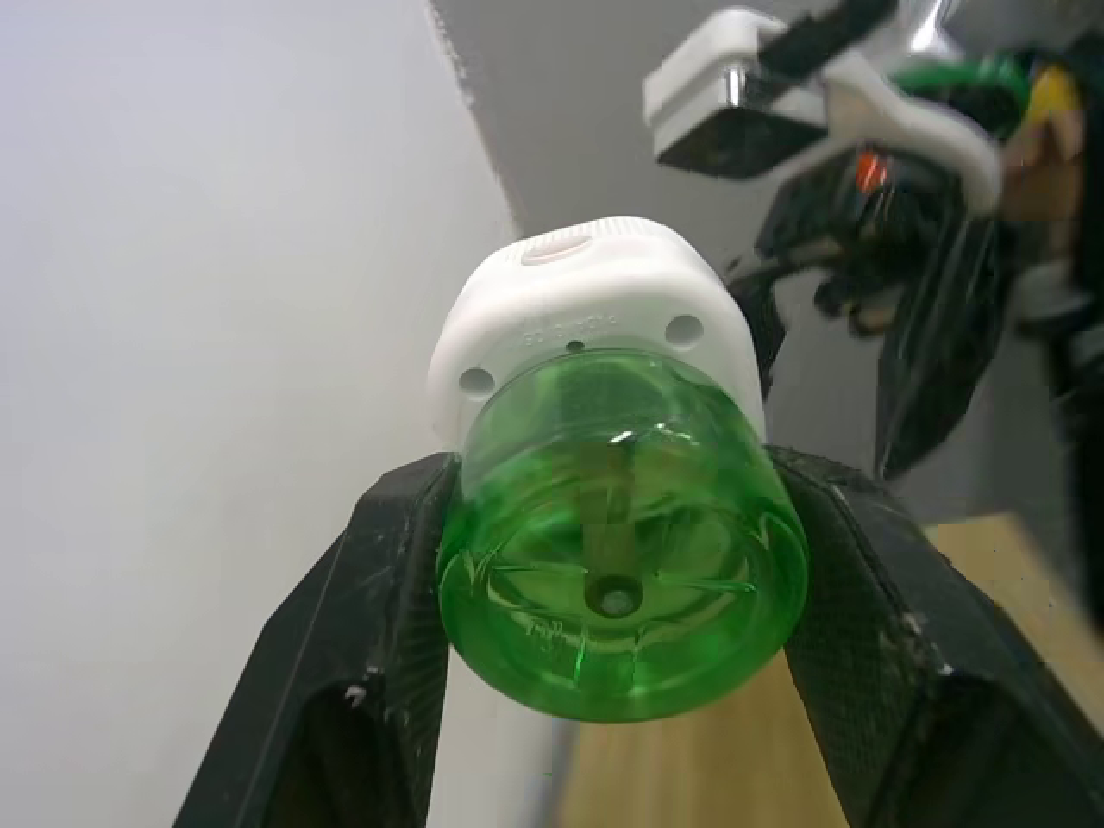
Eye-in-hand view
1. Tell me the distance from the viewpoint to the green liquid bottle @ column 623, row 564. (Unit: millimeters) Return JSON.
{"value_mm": 81}
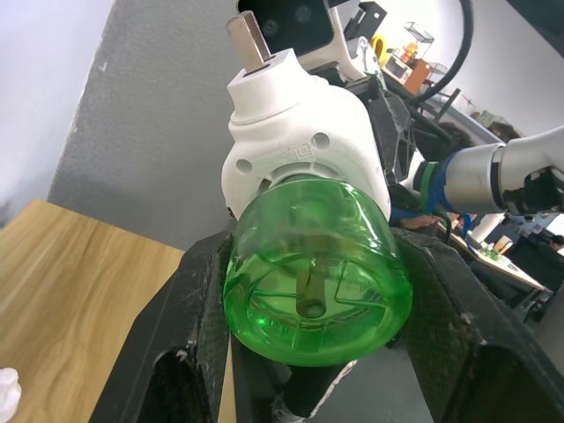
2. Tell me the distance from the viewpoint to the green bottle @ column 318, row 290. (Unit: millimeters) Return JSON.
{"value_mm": 79}
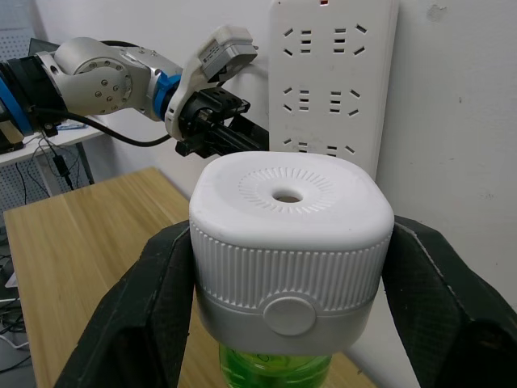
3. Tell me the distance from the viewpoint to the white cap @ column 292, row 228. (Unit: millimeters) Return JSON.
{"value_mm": 71}
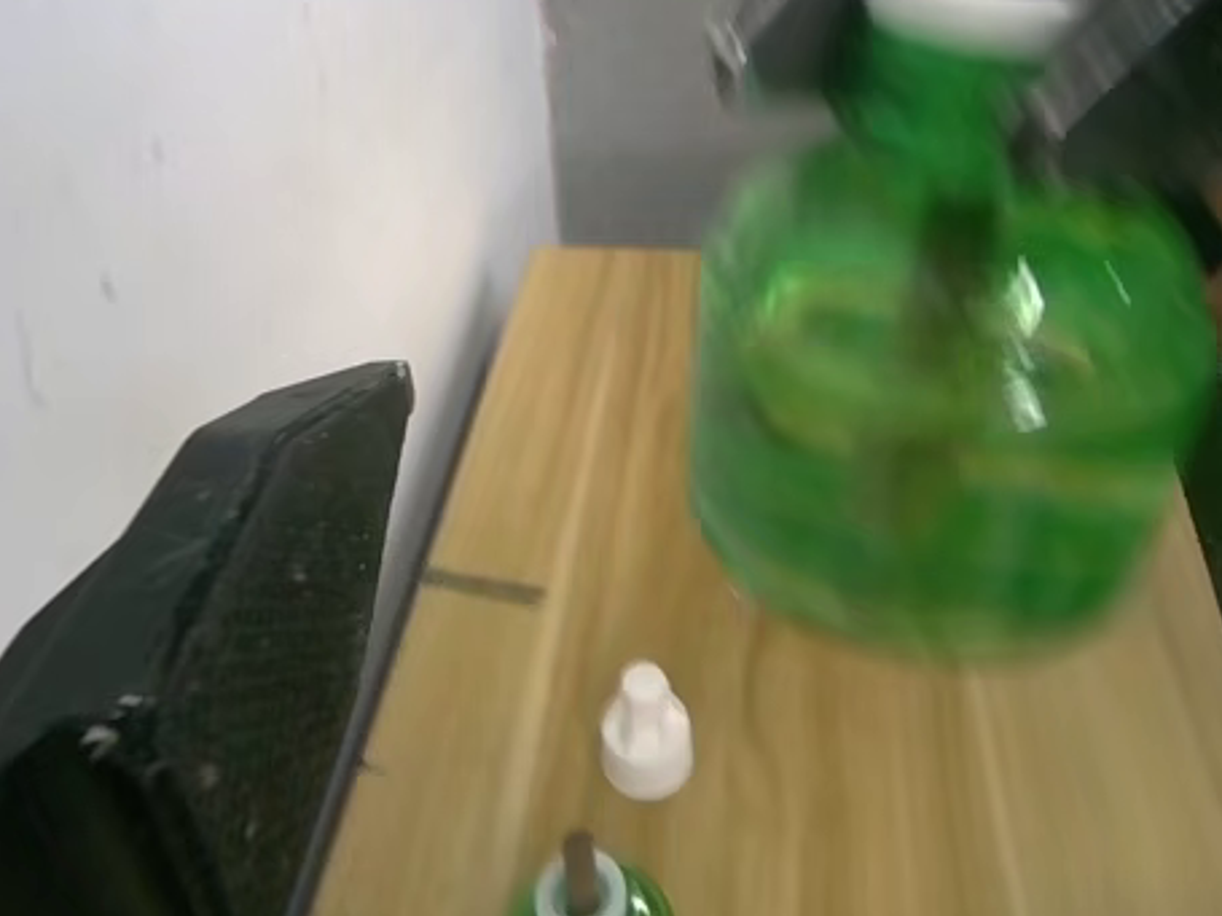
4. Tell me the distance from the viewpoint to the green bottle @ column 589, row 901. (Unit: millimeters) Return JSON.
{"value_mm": 244}
